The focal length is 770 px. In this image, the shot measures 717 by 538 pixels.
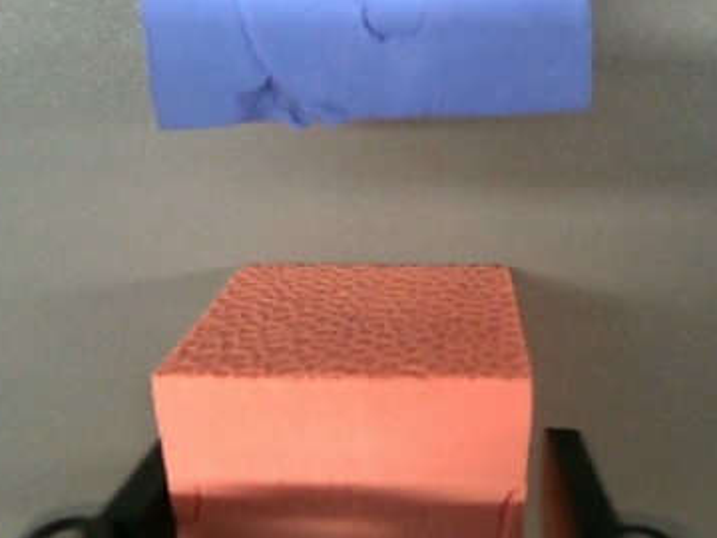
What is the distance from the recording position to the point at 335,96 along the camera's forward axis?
10.6 centimetres

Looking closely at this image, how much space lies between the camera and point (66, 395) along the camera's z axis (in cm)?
19.2

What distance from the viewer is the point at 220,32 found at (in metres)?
0.10

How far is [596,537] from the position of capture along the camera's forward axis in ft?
0.39

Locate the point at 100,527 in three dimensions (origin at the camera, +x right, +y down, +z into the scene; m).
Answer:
(-0.038, 0.038, 0.122)

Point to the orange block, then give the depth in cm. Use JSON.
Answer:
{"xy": [347, 449], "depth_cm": 12.5}

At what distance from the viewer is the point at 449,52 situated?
4.05 inches

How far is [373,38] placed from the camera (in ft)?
0.34

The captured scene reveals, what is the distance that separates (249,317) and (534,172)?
6.8 cm

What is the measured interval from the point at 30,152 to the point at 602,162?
0.13 m

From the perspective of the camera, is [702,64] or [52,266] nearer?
[702,64]

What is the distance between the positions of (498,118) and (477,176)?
0.01m

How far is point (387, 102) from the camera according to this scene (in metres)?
0.10

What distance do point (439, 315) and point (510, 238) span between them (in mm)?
34

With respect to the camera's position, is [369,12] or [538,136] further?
[538,136]

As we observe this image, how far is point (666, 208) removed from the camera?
0.16m

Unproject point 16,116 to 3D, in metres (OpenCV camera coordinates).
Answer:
(-0.075, -0.034, 0.173)

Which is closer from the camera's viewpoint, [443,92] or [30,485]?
[443,92]
